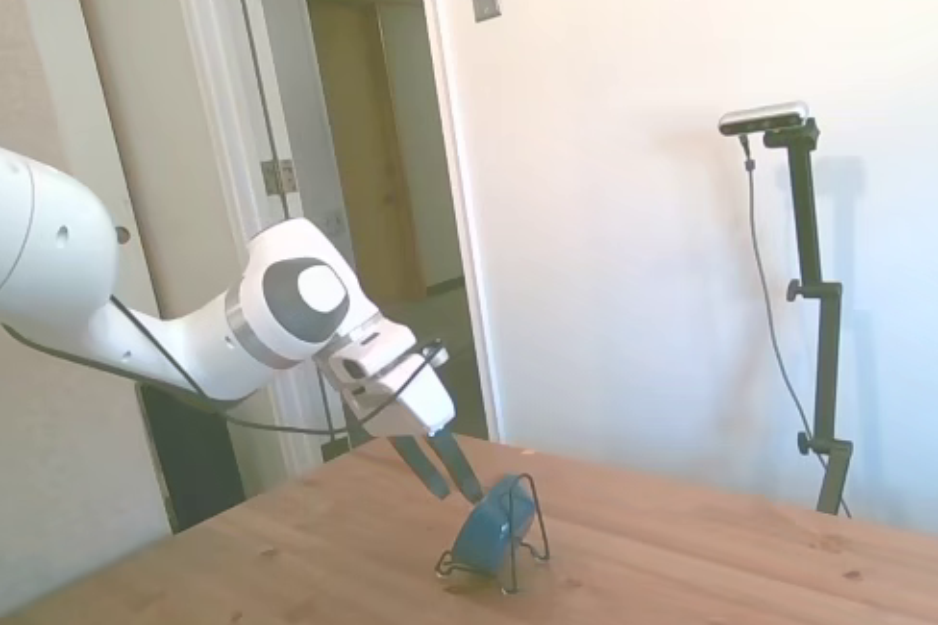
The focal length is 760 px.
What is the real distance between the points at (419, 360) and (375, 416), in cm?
13.4
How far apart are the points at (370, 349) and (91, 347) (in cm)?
24.3
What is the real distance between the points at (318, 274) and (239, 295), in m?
0.074
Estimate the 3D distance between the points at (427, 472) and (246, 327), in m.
0.294
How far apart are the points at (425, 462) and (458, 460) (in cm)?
9.5
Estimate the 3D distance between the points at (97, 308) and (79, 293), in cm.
2.6
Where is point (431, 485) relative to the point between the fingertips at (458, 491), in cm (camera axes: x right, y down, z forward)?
-3.4, -0.1, 2.8
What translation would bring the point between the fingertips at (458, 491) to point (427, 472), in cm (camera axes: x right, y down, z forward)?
-3.8, -1.7, 2.8
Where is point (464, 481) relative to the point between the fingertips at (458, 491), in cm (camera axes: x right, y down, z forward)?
1.0, -2.0, -4.9
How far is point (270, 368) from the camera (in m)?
0.706
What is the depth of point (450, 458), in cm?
79.3
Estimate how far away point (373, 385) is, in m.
0.760
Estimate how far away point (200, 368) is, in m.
0.703
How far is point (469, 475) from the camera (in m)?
0.807
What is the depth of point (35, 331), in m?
0.546
